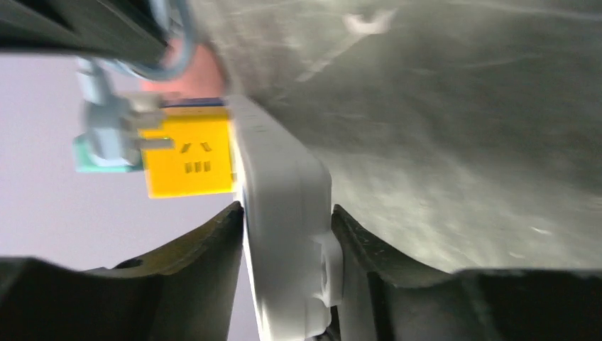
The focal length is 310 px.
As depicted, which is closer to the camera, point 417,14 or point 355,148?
point 417,14

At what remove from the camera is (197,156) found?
8.85 inches

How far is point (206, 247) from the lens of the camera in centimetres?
8.9

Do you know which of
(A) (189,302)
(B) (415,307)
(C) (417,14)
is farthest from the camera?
(C) (417,14)

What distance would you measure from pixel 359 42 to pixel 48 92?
0.67 metres

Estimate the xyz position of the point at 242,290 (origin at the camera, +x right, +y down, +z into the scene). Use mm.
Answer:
(-135, 276, 713)

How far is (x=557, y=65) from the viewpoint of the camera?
94 millimetres

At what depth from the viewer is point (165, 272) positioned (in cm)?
6.5

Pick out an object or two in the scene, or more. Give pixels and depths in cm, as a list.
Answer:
- strip (284, 185): 10.7 cm

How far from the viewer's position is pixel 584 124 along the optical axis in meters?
0.10

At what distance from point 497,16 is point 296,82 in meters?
0.16

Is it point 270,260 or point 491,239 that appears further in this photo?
point 491,239

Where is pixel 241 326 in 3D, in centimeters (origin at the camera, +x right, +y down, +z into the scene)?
(-13.8, 35.9, 71.1)

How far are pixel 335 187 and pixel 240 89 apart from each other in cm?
20.0

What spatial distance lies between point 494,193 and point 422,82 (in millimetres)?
59

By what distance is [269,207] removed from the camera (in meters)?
0.11

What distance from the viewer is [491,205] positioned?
0.448ft

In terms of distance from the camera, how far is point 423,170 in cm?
16.5
